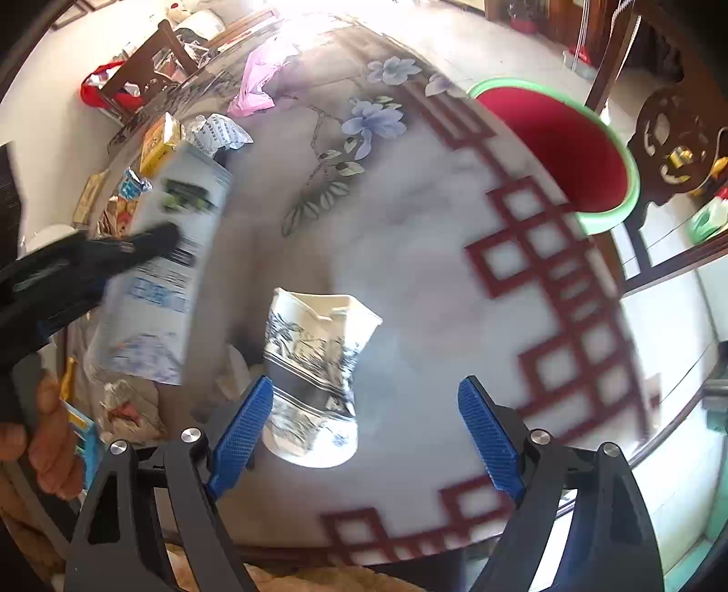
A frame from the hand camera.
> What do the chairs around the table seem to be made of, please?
Dark wood
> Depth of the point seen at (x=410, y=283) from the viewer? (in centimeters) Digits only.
16.7
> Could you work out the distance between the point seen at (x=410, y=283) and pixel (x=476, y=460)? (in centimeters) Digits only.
11.4
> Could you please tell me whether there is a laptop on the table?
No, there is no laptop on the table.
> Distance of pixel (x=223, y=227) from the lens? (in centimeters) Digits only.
22.2
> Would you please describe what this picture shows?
A hand-held gripper with blue pads is over a table decorated with flowers and a dark red lattice pattern, with a patterned paper cup-like item, a carton and some wrappers on it, and a red container with a green rim beyond its edge.
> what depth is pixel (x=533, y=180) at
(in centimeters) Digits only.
15.6
